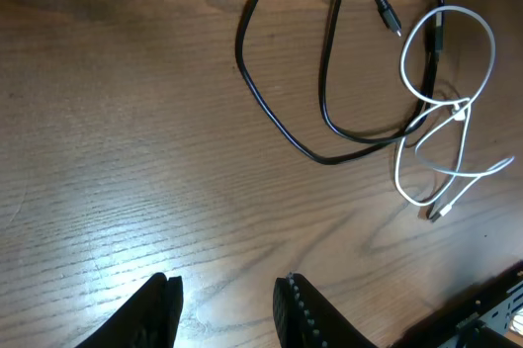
1. my fingertips and the small plug at (389, 15): how far apart (meters)?
0.27
